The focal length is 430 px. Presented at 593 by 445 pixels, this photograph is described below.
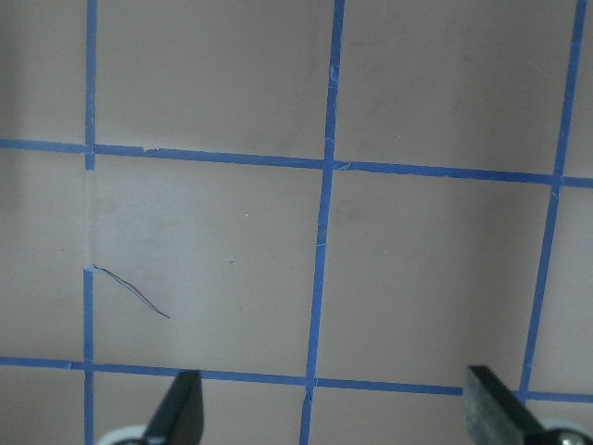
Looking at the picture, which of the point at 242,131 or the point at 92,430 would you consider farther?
the point at 92,430

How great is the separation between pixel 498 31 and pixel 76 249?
0.49 metres

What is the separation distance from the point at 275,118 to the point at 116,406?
36.9 centimetres

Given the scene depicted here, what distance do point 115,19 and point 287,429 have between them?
47.5cm

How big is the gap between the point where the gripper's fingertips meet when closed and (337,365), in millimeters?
334

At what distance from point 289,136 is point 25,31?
28.4 cm

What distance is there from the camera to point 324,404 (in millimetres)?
483

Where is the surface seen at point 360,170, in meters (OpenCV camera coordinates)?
(0.061, -0.051, 0.444)

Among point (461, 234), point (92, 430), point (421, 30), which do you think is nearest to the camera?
point (421, 30)

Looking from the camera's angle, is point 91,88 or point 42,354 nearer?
point 91,88

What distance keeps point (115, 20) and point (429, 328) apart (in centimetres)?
45.6

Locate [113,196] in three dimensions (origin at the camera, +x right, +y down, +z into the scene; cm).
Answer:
(-19.8, -2.5, 44.9)

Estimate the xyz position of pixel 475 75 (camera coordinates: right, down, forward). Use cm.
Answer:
(17.5, -14.5, 43.0)

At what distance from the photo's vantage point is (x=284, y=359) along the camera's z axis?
1.558 ft

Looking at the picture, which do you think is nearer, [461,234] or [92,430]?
[461,234]

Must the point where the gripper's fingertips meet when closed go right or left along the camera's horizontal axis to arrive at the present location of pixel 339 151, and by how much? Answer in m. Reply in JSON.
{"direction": "right", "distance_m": 0.028}

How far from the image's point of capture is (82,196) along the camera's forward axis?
0.45 meters

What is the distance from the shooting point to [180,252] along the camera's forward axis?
458 millimetres

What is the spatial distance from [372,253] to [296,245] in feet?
0.26

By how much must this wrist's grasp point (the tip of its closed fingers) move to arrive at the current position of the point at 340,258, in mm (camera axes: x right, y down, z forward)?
(30, -19, 299)

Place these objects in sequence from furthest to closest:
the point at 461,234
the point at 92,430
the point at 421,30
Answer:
the point at 92,430 > the point at 461,234 > the point at 421,30

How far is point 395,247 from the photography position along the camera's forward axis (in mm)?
456

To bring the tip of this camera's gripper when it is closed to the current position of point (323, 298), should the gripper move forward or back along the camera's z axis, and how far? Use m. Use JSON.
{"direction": "forward", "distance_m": 0.305}

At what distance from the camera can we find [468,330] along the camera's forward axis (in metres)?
0.47

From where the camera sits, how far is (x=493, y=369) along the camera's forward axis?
0.48 metres

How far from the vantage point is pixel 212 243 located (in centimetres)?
45.6

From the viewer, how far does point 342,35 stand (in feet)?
1.39
